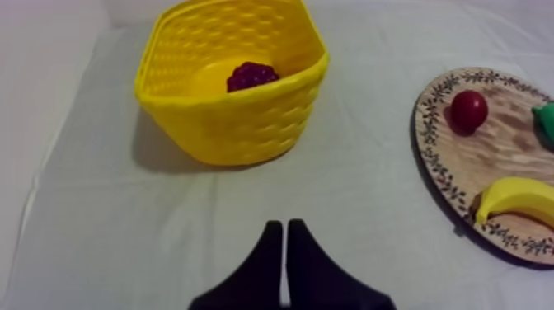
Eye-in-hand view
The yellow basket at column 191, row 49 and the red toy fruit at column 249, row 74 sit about 12.9cm from each other.
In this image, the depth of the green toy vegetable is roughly 33.5cm.
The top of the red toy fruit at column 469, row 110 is 4.5cm above the table.
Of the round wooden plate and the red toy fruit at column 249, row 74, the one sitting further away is the red toy fruit.
